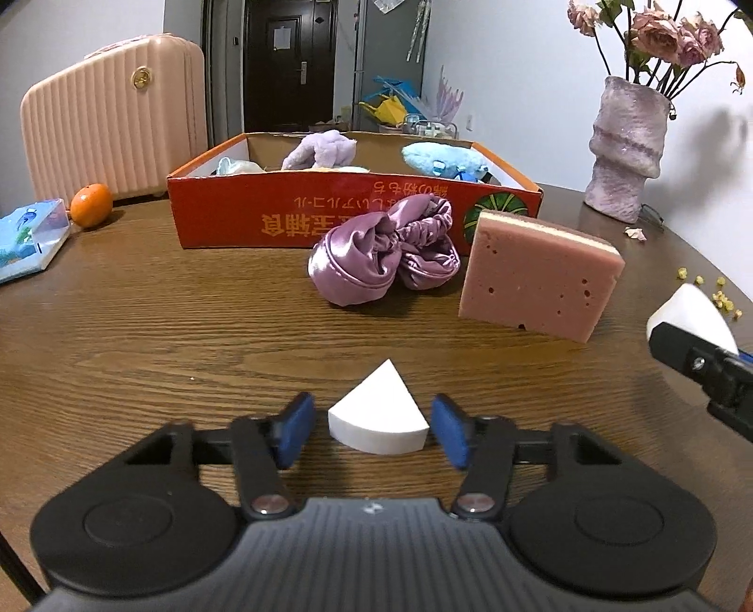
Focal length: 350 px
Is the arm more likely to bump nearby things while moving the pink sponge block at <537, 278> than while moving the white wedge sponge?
yes

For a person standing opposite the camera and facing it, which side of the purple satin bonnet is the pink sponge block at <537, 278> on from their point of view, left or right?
left

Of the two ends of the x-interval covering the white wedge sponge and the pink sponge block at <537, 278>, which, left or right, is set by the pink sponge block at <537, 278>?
right

